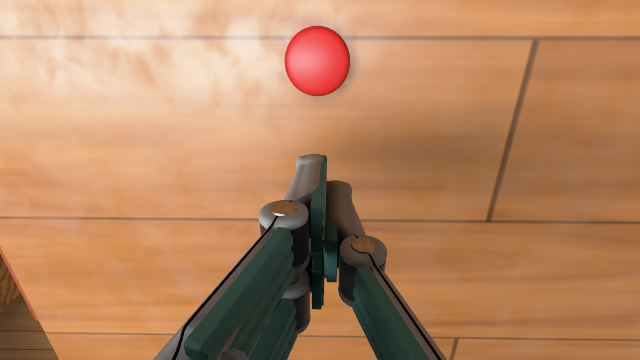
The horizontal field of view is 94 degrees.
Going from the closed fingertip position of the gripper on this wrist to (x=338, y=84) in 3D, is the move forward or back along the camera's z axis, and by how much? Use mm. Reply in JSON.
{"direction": "forward", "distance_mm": 72}

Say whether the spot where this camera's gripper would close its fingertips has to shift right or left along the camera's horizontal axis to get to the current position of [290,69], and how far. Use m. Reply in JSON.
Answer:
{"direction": "left", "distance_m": 0.021}

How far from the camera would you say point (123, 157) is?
0.236m

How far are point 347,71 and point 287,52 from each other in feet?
0.135

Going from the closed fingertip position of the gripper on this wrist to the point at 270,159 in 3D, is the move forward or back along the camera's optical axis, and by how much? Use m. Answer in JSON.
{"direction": "forward", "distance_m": 0.103}

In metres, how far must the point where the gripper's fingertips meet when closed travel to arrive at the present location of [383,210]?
0.131

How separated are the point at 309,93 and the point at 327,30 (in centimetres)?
4.0

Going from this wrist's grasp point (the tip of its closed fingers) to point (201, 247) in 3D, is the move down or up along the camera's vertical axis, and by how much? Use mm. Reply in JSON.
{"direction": "down", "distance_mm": 45}

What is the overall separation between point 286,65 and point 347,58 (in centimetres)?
4.0

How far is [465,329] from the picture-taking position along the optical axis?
0.307m

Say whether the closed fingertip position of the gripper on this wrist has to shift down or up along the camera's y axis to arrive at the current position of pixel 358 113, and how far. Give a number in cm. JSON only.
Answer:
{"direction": "up", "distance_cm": 6.3}

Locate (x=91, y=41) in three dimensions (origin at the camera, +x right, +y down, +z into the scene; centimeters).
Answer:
(-15.3, -9.3, 20.2)

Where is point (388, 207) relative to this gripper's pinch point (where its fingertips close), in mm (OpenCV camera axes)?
(55, 8, 119)

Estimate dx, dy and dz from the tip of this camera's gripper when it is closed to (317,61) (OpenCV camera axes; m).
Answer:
(-0.004, -0.092, 0.064)

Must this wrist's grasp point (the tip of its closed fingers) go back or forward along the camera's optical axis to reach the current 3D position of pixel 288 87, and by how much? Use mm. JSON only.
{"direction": "forward", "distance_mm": 81}

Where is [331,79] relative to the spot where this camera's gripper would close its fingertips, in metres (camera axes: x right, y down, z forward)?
(0.006, -0.082, 0.069)

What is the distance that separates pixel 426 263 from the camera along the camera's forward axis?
274 millimetres

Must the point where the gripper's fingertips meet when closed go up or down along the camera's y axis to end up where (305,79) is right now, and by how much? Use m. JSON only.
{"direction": "up", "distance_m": 0.082}

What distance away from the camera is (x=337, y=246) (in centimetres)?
10.0

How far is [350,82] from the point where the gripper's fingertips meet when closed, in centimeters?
11.6
